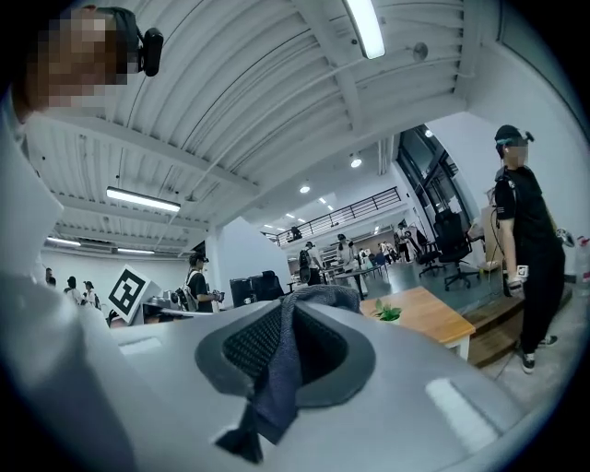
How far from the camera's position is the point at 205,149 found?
1455 millimetres

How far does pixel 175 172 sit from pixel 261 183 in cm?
140.2

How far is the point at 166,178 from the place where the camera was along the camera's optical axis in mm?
1609

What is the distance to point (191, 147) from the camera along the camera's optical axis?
135.0 centimetres

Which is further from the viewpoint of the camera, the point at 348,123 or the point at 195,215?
the point at 195,215

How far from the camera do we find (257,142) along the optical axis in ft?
5.272

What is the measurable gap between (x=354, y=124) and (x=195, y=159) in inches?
83.02

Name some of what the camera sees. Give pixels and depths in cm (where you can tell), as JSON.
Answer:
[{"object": "cloth", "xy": [282, 369]}, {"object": "pot", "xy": [388, 315], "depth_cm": 63.8}]

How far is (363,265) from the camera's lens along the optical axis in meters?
2.077

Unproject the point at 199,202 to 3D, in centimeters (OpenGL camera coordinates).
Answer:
(-185.1, 62.3, -246.8)

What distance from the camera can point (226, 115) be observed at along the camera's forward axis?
44.86 inches

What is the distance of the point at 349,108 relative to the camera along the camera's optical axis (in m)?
1.244

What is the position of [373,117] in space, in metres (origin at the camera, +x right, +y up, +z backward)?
(1.121, 1.587, -1.414)

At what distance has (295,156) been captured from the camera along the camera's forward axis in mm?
1998

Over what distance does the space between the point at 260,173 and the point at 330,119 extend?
1.350m

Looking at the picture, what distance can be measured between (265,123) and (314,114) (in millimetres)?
593

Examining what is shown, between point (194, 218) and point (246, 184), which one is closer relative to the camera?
point (246, 184)
